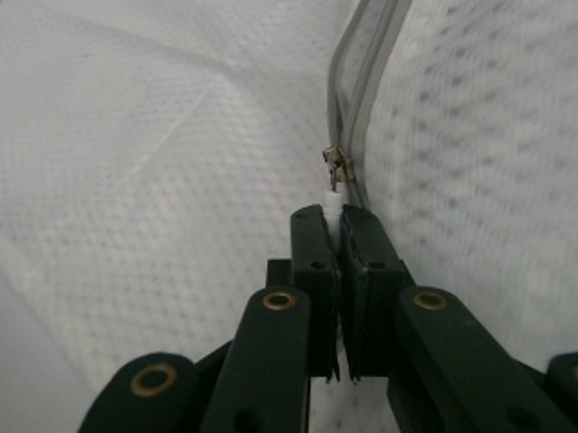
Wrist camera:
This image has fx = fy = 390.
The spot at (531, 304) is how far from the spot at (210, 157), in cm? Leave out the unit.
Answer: 12.5
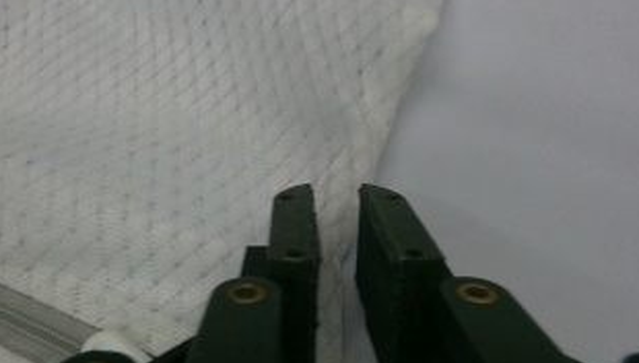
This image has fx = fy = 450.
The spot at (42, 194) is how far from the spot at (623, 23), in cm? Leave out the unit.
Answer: 18.6
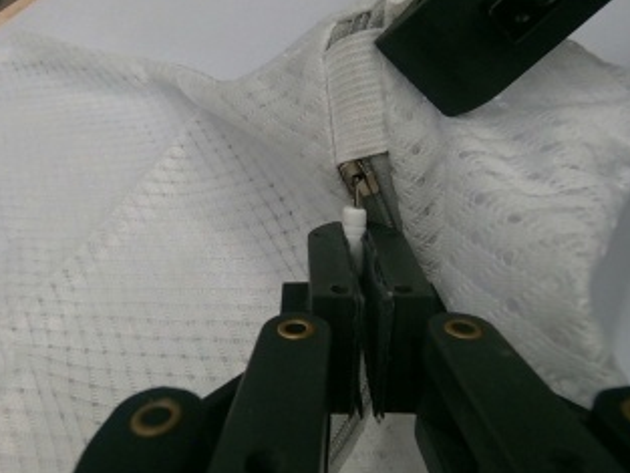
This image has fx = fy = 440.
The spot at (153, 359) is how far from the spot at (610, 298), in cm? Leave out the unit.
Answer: 13.7
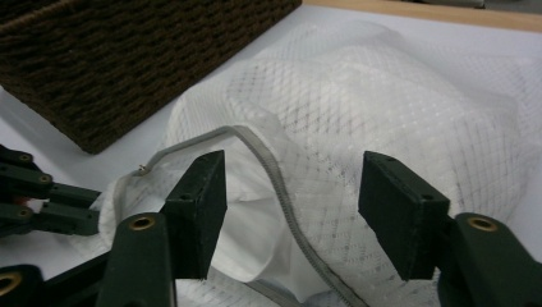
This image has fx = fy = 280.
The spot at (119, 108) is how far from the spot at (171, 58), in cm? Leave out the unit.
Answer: 7.4
